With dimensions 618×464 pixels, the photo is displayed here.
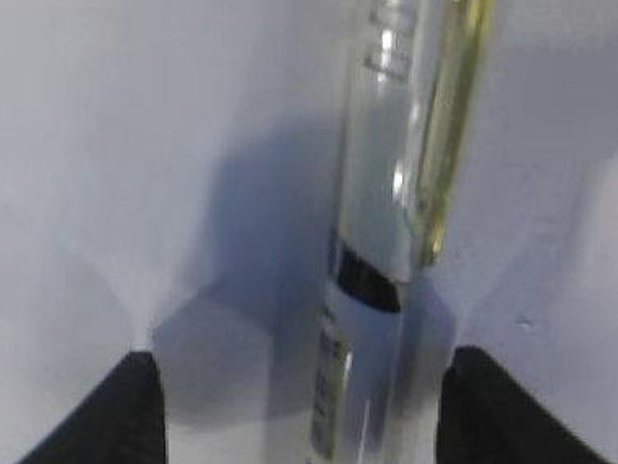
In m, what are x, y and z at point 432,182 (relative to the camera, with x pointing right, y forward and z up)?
(0.016, 0.101, 0.006)

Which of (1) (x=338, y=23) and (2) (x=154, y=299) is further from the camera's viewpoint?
(2) (x=154, y=299)

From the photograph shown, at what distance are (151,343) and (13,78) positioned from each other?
44mm

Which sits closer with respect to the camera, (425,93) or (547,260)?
(425,93)

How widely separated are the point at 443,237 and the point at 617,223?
0.024 metres

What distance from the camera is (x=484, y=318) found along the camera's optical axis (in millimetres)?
119

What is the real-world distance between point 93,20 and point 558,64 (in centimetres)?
5.8

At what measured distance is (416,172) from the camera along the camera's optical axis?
0.098 metres

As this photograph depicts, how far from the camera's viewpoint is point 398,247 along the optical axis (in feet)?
0.336

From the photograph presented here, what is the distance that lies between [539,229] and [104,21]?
0.210 feet

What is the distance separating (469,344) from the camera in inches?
4.75

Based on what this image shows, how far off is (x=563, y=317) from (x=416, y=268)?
26 mm

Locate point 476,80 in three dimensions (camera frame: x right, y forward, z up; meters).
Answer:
(0.021, 0.098, 0.019)

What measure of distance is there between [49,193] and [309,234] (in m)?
0.036

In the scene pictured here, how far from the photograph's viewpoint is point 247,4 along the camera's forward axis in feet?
0.314

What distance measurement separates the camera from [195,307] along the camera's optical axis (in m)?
0.118

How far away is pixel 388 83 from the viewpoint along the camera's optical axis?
3.60 inches

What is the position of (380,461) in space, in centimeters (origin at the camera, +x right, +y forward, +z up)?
(1.1, 12.2, -3.5)

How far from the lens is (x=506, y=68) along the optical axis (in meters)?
0.100

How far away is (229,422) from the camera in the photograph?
0.129 meters
